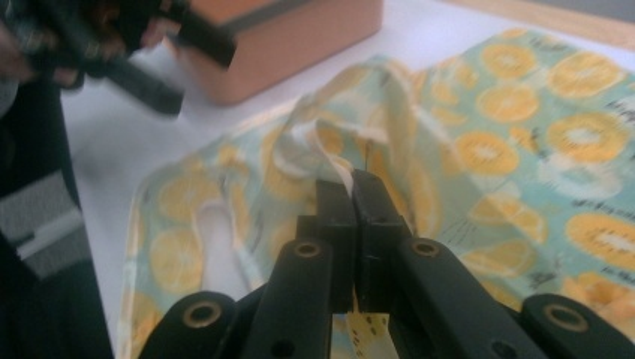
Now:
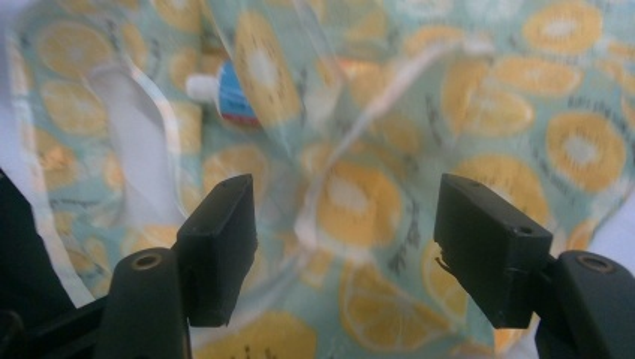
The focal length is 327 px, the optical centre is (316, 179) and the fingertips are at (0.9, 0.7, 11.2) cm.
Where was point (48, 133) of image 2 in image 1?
[147, 297]
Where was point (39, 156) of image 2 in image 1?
[133, 324]
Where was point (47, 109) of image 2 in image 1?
[151, 267]
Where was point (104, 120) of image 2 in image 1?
[201, 274]
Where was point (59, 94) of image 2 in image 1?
[165, 246]
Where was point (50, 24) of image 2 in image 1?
[171, 178]
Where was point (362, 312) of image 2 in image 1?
out of view
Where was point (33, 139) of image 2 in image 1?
[132, 306]
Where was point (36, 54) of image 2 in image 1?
[155, 205]
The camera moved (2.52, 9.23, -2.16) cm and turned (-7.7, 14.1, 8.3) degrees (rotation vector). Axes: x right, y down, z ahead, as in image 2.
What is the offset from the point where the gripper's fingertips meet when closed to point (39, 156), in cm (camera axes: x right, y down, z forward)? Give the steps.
Same point in image 1: (133, 324)
Lens distortion: small
Without the rotation = (133, 324) rotated by (7.7, -14.1, -8.3) degrees = (49, 328)
Shift in y = 328 − 156 = 172 px
Pixels from centre = 328 − 179 = 149 px
Depth = (focal length × move down − pixels from centre × move ahead) / shift = (327 × 9.23 − 149 × (-2.16)) / 172 = (3018.21 − (-321.84)) / 172 = 3340.05 / 172 = 19.4 cm
Right of the camera ≈ -16.7 cm
Down from the camera ≈ -1.4 cm
Offset = (right, down, depth) − fingertips = (-16.7, -1.4, 19.4) − (0.9, 0.7, 11.2) = (-17.6, -2.1, 8.2) cm
Would closing now pinch that exact spot? no
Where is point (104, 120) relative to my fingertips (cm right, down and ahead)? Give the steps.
Same point in image 1: (201, 274)
Lens distortion: small
Without the rotation = (201, 274) rotated by (7.7, -14.1, -8.3) degrees = (120, 259)
Shift in y = 259 − 120 = 139 px
Pixels from centre = 259 − 179 = 80 px
Depth = (focal length × move down − pixels from centre × move ahead) / shift = (327 × 9.23 − 80 × (-2.16)) / 139 = (3018.21 − (-172.8)) / 139 = 3191.01 / 139 = 23.0 cm
Right of the camera ≈ -15.2 cm
Down from the camera ≈ -4.2 cm
Offset = (right, down, depth) − fingertips = (-15.2, -4.2, 23.0) − (0.9, 0.7, 11.2) = (-16.1, -4.9, 11.8) cm
Would closing now pinch that exact spot? no
